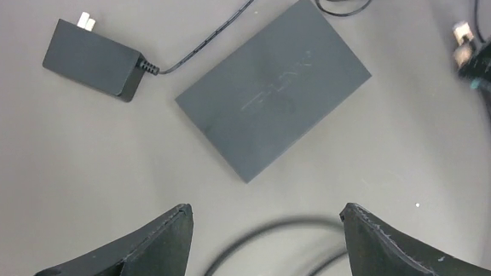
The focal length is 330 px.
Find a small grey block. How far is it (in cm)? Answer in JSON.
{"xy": [254, 105], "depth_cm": 30.6}
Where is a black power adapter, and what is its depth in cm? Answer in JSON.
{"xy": [82, 55], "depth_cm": 28.3}
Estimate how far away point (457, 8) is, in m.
0.36
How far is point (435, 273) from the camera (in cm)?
7.3
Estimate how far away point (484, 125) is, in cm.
35.8
